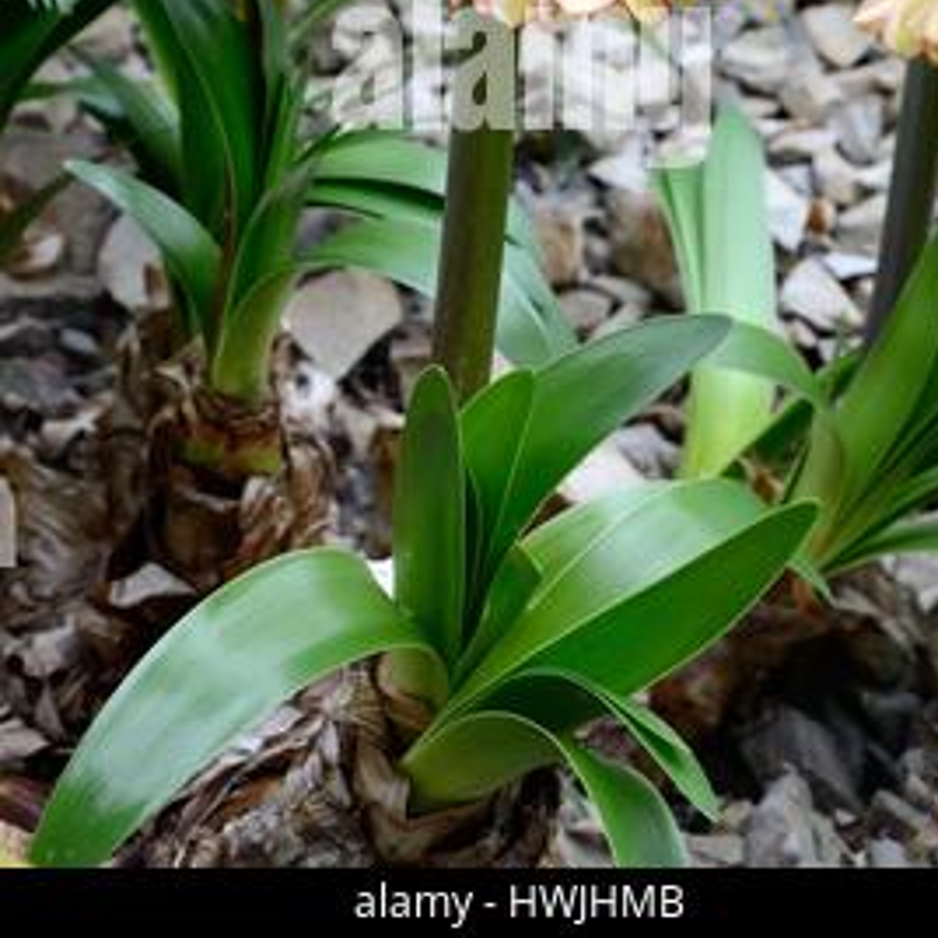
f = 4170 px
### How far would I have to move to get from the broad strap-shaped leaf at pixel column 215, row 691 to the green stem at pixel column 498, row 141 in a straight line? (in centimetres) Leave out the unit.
21.3

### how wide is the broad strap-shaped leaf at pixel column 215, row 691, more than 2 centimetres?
yes

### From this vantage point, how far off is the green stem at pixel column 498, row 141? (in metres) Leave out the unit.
1.440

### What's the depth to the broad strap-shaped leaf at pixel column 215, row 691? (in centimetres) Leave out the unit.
137.7

